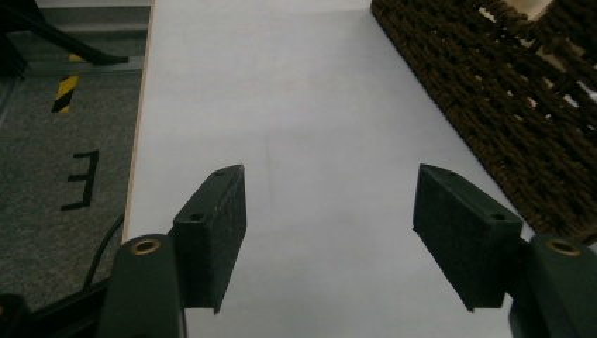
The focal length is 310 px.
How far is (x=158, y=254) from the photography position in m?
0.06

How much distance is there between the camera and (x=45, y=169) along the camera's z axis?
0.87 metres

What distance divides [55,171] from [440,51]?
1.04 m

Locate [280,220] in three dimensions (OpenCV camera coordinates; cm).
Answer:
(-0.9, 2.7, 16.0)

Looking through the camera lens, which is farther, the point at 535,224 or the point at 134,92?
the point at 134,92

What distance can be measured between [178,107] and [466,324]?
7.94 inches

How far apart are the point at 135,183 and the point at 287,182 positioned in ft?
0.27

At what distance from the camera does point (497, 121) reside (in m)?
0.18

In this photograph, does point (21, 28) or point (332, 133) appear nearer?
point (332, 133)

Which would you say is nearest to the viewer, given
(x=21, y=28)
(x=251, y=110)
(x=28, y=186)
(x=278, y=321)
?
(x=278, y=321)

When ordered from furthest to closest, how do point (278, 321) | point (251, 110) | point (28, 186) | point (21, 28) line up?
1. point (21, 28)
2. point (28, 186)
3. point (251, 110)
4. point (278, 321)

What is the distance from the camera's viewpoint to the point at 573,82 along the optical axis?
5.44 inches

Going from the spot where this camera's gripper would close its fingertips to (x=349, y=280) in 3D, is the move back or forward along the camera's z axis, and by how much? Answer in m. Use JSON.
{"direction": "forward", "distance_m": 0.031}

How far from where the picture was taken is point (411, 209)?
17.0 cm

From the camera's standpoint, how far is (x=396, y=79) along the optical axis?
0.781 ft

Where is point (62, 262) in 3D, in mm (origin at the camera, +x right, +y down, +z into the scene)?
(-569, 225, 729)

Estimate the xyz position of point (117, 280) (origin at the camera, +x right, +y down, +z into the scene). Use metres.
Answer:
(-0.034, 0.021, 0.056)

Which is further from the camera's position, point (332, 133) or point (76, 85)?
point (76, 85)

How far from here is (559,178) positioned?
149mm

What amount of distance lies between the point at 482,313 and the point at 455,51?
15.6 cm

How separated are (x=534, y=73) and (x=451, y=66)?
0.183 ft

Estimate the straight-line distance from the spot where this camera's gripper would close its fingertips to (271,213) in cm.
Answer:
5.6

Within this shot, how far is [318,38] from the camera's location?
0.26 meters

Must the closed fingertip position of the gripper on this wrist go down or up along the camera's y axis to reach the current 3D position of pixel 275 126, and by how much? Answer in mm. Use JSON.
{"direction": "up", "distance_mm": 35}

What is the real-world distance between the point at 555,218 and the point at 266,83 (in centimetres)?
19.0

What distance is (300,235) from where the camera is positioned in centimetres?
15.6

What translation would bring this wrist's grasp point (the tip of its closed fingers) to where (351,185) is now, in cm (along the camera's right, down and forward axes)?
(2.1, 0.2, 6.3)
